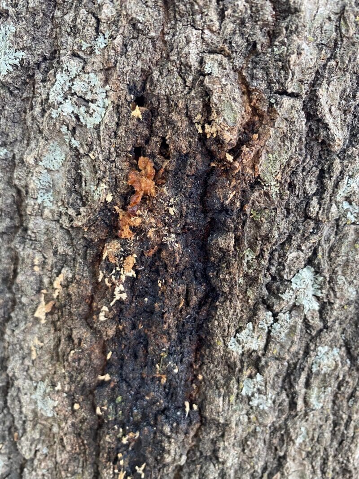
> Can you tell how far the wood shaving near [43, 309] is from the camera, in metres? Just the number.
0.200
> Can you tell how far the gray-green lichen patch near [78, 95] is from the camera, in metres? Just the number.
0.177
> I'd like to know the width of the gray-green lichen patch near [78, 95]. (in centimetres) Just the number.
2.4
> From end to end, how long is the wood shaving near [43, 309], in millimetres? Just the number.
13
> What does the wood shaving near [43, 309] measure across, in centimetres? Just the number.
0.6
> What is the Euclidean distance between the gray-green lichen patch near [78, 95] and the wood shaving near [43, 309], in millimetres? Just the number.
95
